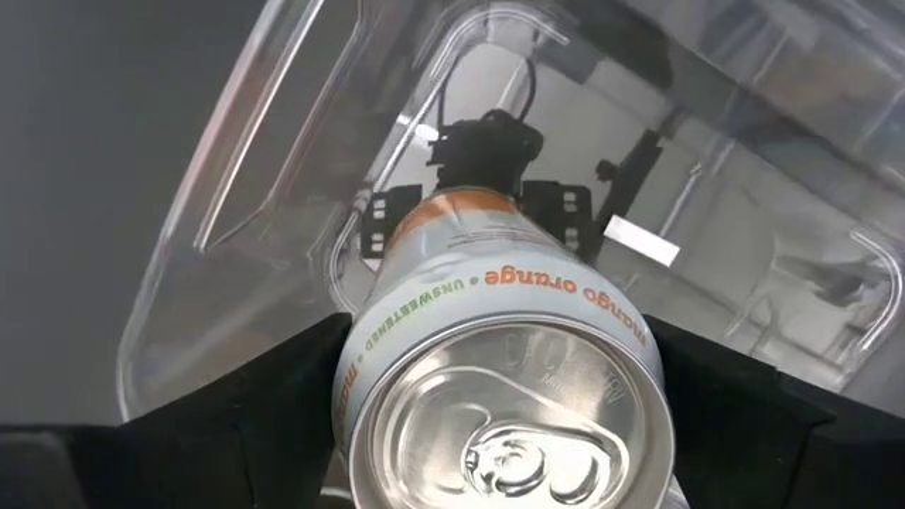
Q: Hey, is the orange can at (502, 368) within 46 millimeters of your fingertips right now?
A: Yes.
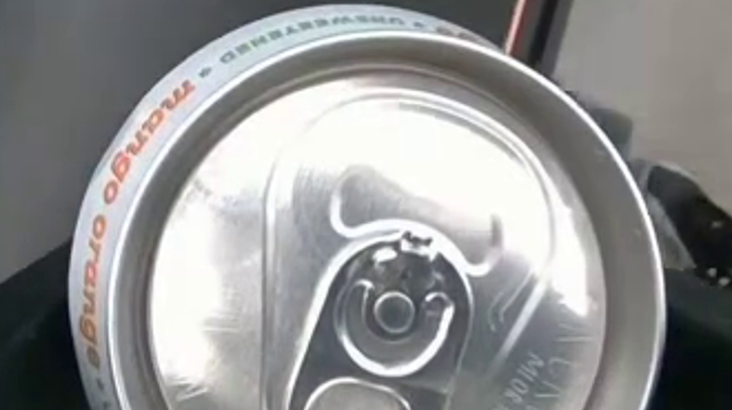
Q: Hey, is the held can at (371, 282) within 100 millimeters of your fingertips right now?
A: Yes.
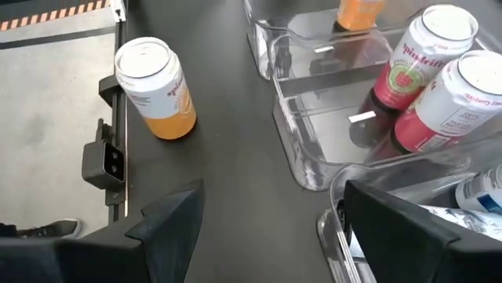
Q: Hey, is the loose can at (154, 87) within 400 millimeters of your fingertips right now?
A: Yes.
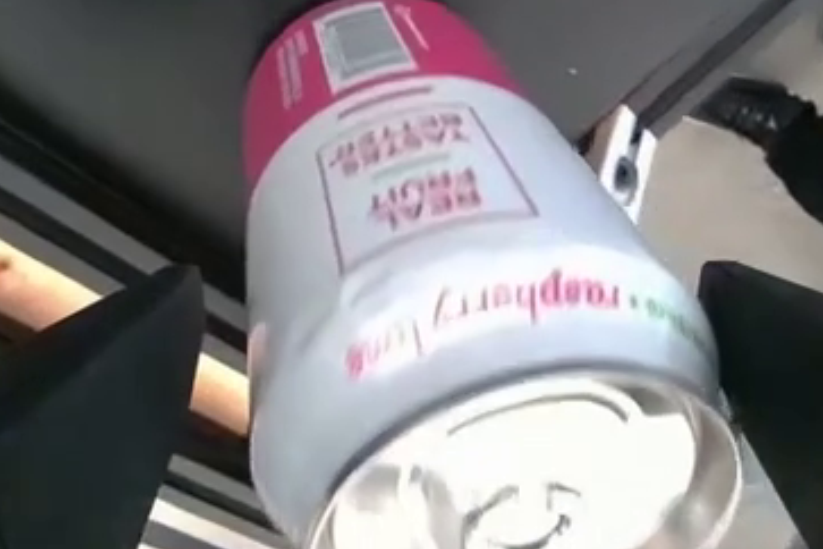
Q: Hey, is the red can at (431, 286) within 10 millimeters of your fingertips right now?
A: No.
